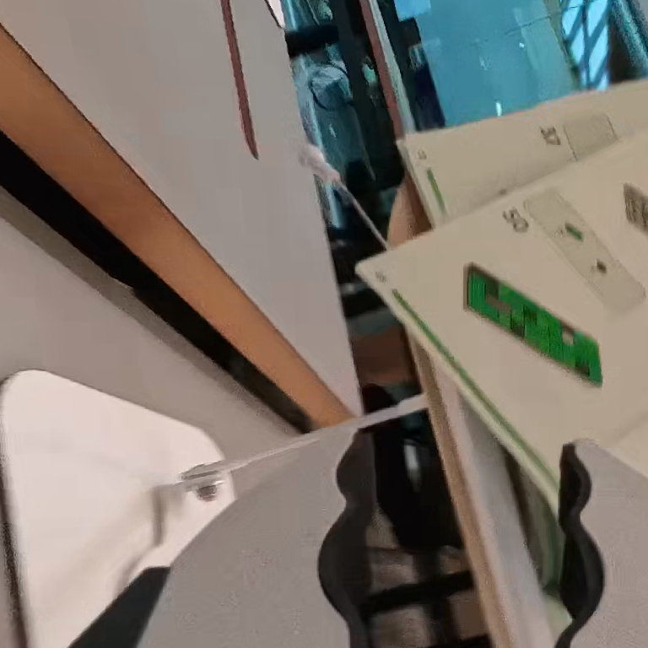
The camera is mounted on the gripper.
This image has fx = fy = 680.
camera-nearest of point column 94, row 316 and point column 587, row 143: point column 587, row 143
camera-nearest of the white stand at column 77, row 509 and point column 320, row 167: the white stand at column 77, row 509
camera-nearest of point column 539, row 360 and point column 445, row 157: point column 539, row 360
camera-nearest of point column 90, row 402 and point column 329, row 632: point column 329, row 632
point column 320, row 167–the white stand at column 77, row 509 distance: 19.7 inches
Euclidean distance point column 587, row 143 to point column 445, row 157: 2.4 inches
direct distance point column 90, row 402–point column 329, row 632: 10.3 inches
